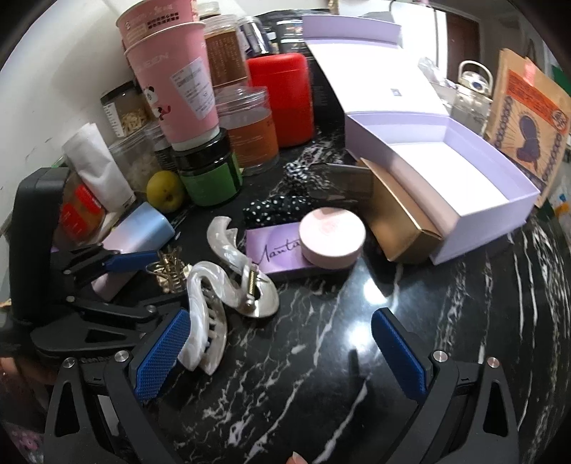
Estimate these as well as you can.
Operator: Looking at this photo, what's the depth of the purple card box @ column 274, row 251 in inches? No need to be exact. Digits only.
Robot: 7
Operator: Looking at this photo, what's the depth of the round pink tin @ column 331, row 237 in inches? No need to be exact. Digits only.
Robot: 6
Operator: Looking at this photo, what's the depth of the gold box @ column 399, row 228 in inches? No need to be exact. Digits only.
Robot: 6
Operator: Looking at this photo, what's the depth of point column 169, row 380 in inches? No need to be exact. Digits only.
Robot: 5
Operator: Looking at this photo, what's the depth of point column 220, row 285 in inches? No need to be exact. Digits only.
Robot: 6
